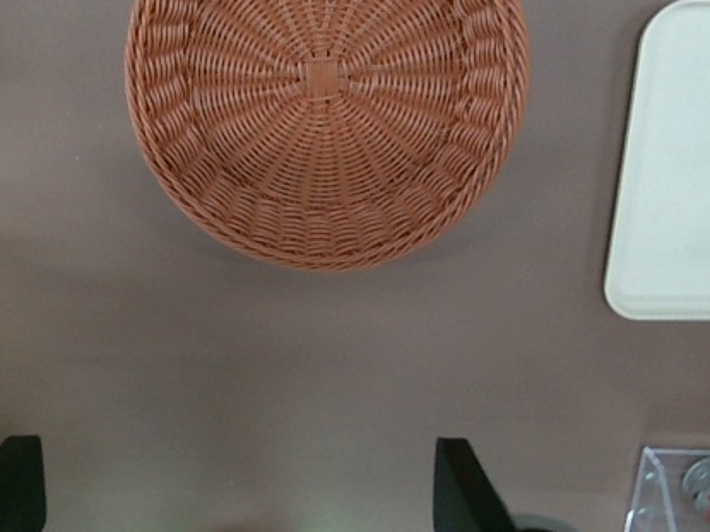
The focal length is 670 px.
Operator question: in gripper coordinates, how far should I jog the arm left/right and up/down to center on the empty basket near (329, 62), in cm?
right 4.2 cm / up 12.6 cm
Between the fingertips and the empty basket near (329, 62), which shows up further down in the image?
the fingertips
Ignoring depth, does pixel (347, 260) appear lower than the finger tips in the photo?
no
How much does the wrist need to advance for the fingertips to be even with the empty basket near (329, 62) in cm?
38.3 cm
